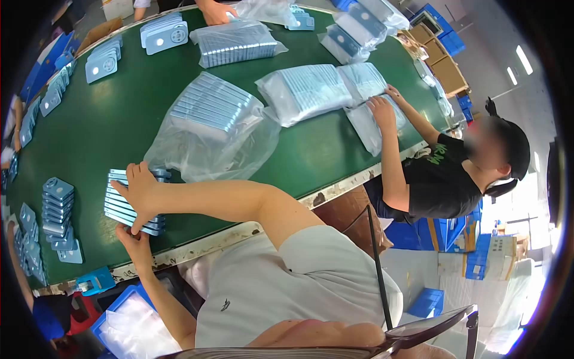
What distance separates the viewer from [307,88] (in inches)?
19.39

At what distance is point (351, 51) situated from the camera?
0.595 metres

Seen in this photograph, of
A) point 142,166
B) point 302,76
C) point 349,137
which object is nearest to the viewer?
point 142,166

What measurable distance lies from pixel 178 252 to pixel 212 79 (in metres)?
0.455

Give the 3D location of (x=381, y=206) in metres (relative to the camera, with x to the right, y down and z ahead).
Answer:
(0.457, 0.106, 0.748)

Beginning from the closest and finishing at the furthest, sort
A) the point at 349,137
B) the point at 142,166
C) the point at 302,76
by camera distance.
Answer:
the point at 142,166 < the point at 302,76 < the point at 349,137

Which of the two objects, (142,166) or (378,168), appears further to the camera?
(378,168)

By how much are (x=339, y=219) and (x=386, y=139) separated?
60.8 centimetres

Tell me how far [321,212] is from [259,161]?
2.572ft

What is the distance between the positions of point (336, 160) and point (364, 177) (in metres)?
0.124

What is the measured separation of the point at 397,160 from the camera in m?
0.476

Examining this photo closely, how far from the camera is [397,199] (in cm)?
47.7

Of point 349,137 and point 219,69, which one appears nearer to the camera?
point 219,69

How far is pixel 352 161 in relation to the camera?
2.000 feet

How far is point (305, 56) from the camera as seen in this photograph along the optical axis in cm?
64.3

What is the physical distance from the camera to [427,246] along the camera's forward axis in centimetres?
91.6

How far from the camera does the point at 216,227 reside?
428 millimetres

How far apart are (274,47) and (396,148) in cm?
53.0

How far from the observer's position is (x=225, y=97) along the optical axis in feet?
1.345

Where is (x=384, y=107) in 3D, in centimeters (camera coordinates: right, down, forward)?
(33.5, -24.4, 49.5)

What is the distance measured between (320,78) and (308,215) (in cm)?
46.2

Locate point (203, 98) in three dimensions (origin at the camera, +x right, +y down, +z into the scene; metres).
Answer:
(-0.192, -0.208, 0.388)
